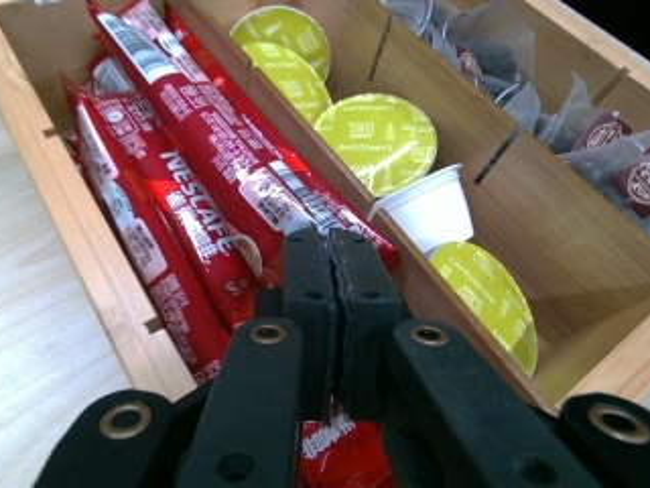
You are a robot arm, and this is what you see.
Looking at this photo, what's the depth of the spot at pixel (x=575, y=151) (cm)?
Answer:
18.9 centimetres
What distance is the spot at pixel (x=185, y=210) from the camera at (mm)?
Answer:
125 millimetres
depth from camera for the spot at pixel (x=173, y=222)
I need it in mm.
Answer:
123 millimetres
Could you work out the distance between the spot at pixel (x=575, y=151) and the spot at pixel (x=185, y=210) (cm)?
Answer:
15.8 centimetres
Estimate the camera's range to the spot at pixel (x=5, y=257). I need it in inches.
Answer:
7.0 inches
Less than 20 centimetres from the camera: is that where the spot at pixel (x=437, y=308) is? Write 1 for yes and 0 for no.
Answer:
1
